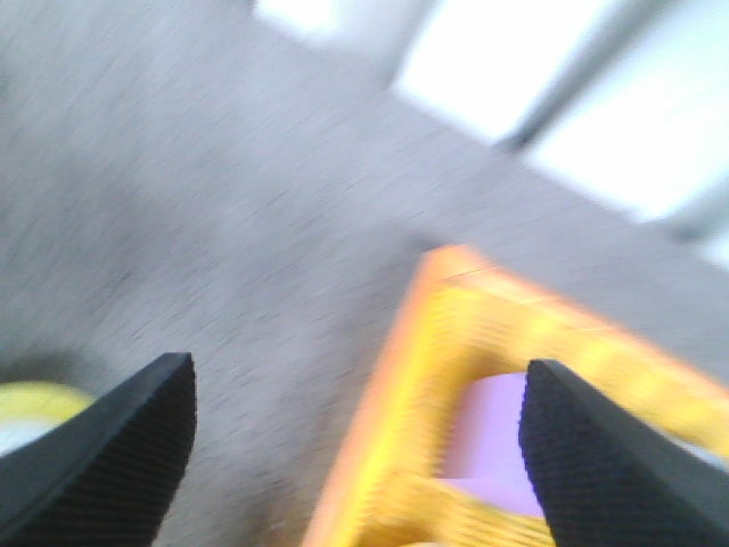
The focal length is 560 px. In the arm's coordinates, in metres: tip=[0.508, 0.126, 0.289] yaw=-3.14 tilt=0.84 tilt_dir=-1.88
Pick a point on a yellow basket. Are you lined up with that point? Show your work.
Yellow basket: pixel (474, 321)
Spot straight below the gripper: (243, 482)
Offset right in the picture ≈ 0.130 m
Offset up in the picture ≈ 0.091 m
Picture right, in the arm's axes = (cos(yaw), sin(yaw)) = (cos(-3.14), sin(-3.14)) = (-1.000, -0.002)
Picture up, in the arm's axes = (-sin(yaw), cos(yaw)) = (0.002, -1.000)
Move = offset right × picture right + offset up × picture up = 0.130 × (-1.000, -0.002) + 0.091 × (0.002, -1.000) = (-0.130, -0.091) m
Target = tip + move = (0.508, 0.126) + (-0.130, -0.091) = (0.378, 0.035) m
Length of the move = √((-0.130)² + (-0.091)²) = 0.159 m
Lined up (within 0.02 m)? 0.159 ≥ 0.02, so no
